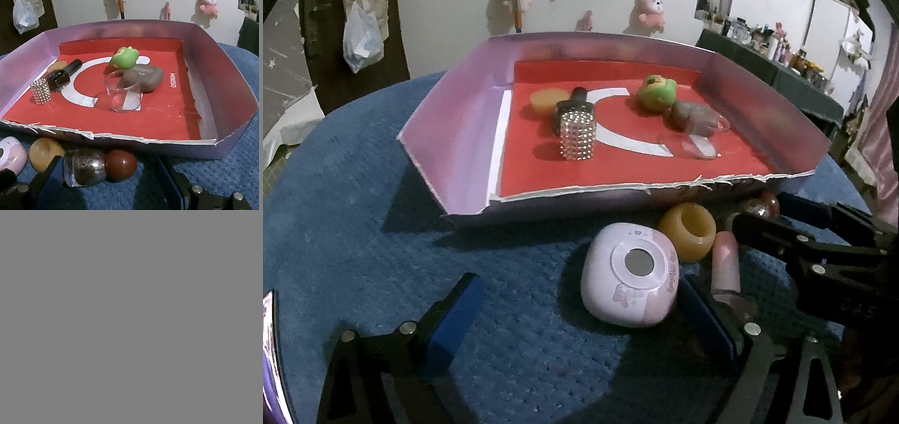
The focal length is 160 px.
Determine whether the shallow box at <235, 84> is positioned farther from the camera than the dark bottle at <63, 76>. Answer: No.
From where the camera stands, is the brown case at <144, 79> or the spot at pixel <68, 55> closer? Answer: The brown case at <144, 79>.
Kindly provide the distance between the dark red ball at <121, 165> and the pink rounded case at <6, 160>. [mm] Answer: Roughly 108 millimetres.
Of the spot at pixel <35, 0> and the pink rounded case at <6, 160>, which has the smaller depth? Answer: The pink rounded case at <6, 160>.
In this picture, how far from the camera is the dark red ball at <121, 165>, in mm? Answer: Roughly 107 millimetres.
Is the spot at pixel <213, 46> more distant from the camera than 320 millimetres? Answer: No.
